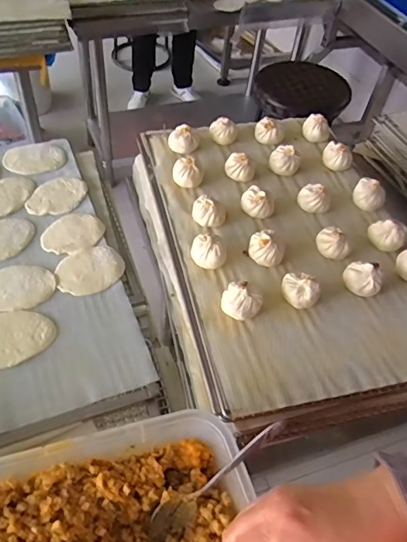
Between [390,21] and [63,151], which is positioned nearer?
[63,151]

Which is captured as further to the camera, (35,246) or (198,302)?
(35,246)

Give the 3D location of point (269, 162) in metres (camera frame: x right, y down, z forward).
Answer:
(0.124, -0.206, 0.881)

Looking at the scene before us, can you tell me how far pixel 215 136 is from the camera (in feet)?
3.03

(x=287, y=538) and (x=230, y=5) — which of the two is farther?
(x=230, y=5)

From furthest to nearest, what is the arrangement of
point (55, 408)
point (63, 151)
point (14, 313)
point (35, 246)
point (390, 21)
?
1. point (390, 21)
2. point (63, 151)
3. point (35, 246)
4. point (14, 313)
5. point (55, 408)

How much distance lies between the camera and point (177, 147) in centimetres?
89.3

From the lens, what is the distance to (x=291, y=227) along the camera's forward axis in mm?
825

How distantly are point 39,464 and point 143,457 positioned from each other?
0.11 m

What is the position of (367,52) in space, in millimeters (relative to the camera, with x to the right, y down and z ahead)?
(725, -970, 2074)

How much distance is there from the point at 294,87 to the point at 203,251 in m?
1.07

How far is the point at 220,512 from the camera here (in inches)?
19.03

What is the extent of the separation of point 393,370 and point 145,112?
6.609 ft

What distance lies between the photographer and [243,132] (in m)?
0.97

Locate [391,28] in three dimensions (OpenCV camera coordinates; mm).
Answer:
(610, -789, 1524)

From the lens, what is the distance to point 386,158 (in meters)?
1.07

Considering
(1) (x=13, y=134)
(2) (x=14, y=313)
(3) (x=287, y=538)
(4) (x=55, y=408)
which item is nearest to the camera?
(3) (x=287, y=538)

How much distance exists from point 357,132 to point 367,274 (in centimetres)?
184.0

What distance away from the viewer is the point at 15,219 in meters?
0.81

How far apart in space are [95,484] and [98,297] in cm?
31.0

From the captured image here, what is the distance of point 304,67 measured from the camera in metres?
1.60

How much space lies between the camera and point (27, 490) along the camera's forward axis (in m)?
0.47

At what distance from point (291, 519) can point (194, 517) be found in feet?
0.62
